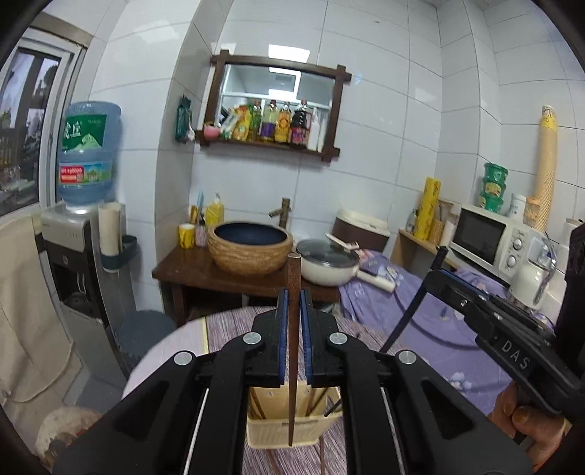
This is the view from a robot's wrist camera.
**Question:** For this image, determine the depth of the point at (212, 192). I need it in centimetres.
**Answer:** In camera coordinates, the point at (212, 192) has a depth of 116 centimetres.

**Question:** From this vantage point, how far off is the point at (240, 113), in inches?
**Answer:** In this image, the depth of the point at (240, 113) is roughly 39 inches.

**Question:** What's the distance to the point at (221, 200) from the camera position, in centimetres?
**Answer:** The distance between the lens and the point at (221, 200) is 118 centimetres.

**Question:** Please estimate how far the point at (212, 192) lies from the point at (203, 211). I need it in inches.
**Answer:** The vector from the point at (212, 192) to the point at (203, 211) has a length of 4 inches.

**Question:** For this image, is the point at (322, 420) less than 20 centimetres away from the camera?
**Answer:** no

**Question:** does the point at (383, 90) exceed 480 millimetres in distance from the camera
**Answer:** yes

